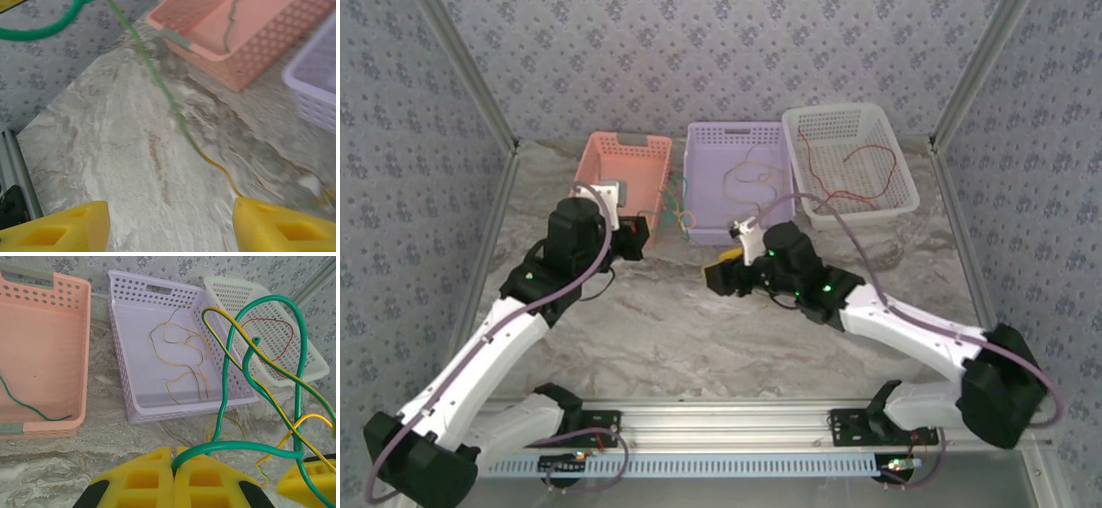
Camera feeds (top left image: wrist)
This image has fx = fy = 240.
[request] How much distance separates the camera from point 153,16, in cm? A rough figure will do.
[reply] 42 cm
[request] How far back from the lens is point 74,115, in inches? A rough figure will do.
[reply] 20 in
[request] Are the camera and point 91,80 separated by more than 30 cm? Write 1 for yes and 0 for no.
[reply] 1
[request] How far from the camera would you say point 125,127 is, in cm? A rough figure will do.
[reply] 42 cm
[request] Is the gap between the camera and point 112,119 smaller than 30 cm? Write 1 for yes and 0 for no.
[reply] 0
